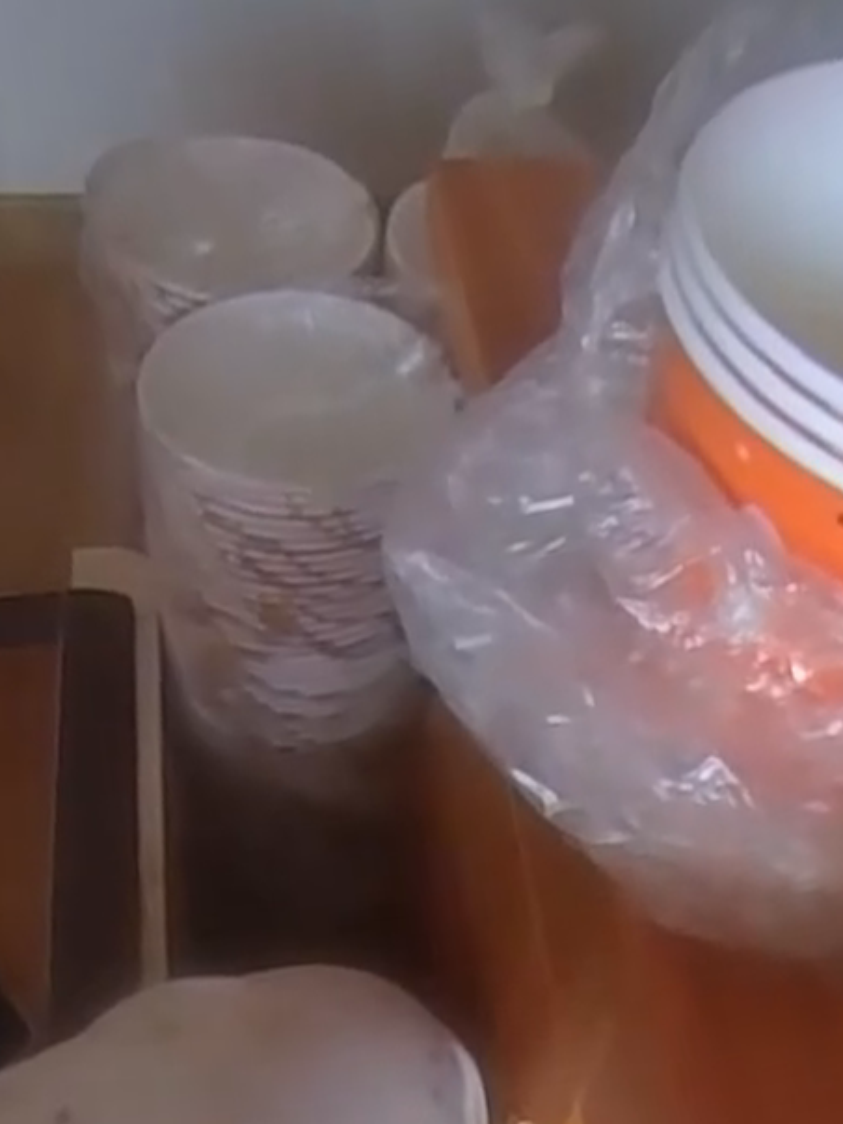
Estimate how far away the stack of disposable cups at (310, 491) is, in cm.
84.6
